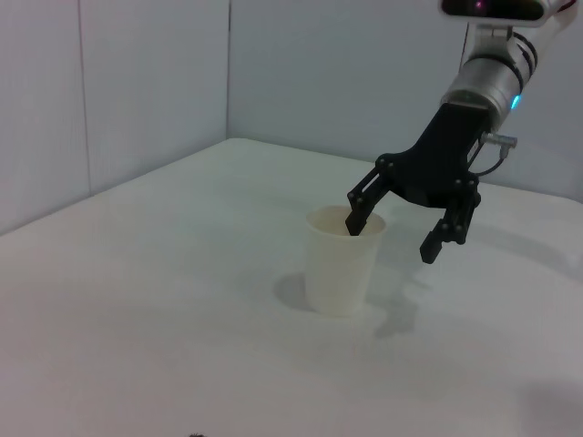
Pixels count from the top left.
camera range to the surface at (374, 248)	45.8 cm
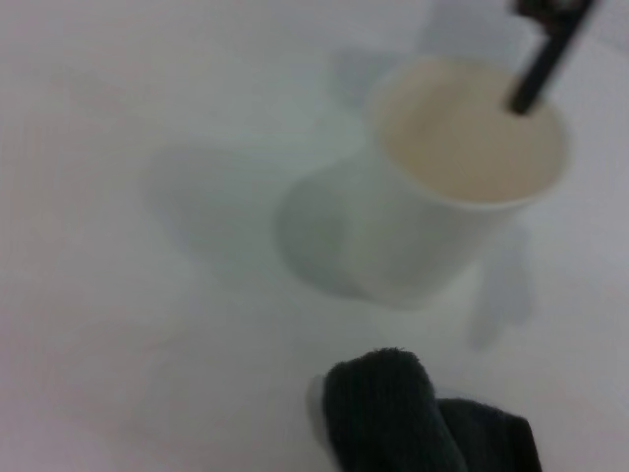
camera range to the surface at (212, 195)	26.2 cm
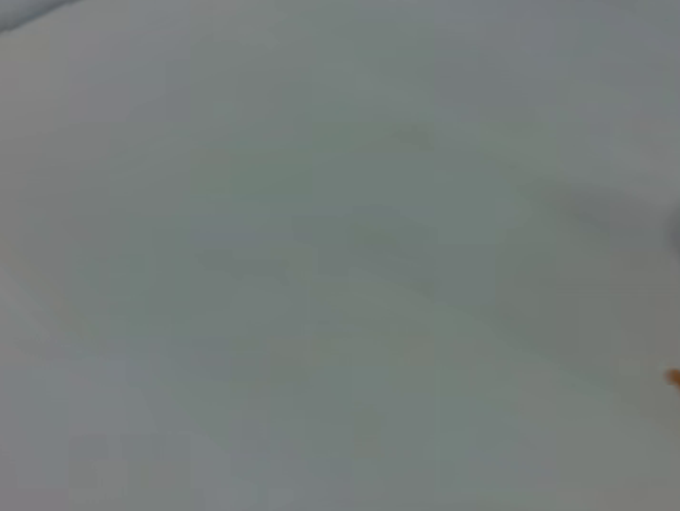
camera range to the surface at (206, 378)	35.8 cm
